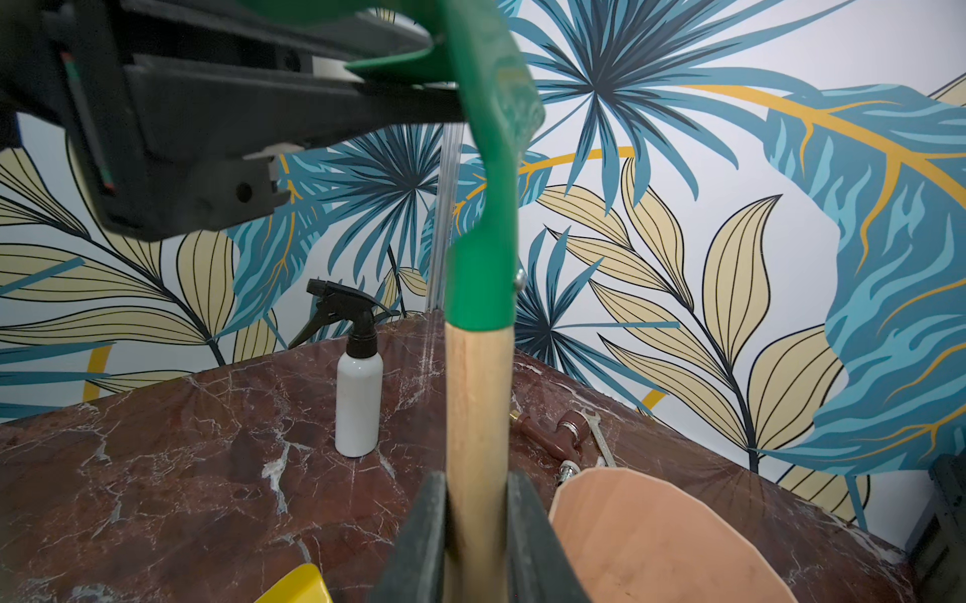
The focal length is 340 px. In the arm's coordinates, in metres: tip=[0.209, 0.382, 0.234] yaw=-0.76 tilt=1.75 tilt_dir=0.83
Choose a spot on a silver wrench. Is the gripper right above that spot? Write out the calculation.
Silver wrench: pixel (595, 428)
Going straight down, the gripper lands at: (476, 489)
Gap right in the image ≈ 0.200 m
Gap up in the image ≈ 0.342 m
Image right, in the arm's axes = (cos(yaw), sin(yaw)) = (cos(-0.76), sin(-0.76)) = (0.725, -0.689)
Image up, in the arm's axes = (-sin(yaw), cos(yaw)) = (0.689, 0.725)
Move = gap right × image right + gap up × image up = 0.200 × (0.725, -0.689) + 0.342 × (0.689, 0.725) = (0.381, 0.110) m
Goal = tip + move = (0.209, 0.382) + (0.381, 0.110) = (0.590, 0.492) m
Length of the move = √(0.381² + 0.110²) = 0.397 m
Lined up (within 0.02 m)? 0.397 ≥ 0.02, so no
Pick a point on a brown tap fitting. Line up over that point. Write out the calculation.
Brown tap fitting: pixel (561, 442)
Going straight down, the gripper lands at: (476, 489)
Gap right in the image ≈ 0.135 m
Gap up in the image ≈ 0.285 m
Image right, in the arm's axes = (cos(yaw), sin(yaw)) = (cos(-0.76), sin(-0.76)) = (0.725, -0.689)
Image up, in the arm's axes = (-sin(yaw), cos(yaw)) = (0.689, 0.725)
Move = gap right × image right + gap up × image up = 0.135 × (0.725, -0.689) + 0.285 × (0.689, 0.725) = (0.294, 0.114) m
Goal = tip + move = (0.209, 0.382) + (0.294, 0.114) = (0.503, 0.496) m
Length of the move = √(0.294² + 0.114²) = 0.315 m
Lined up before moving (within 0.02 m)? 0.315 ≥ 0.02, so no
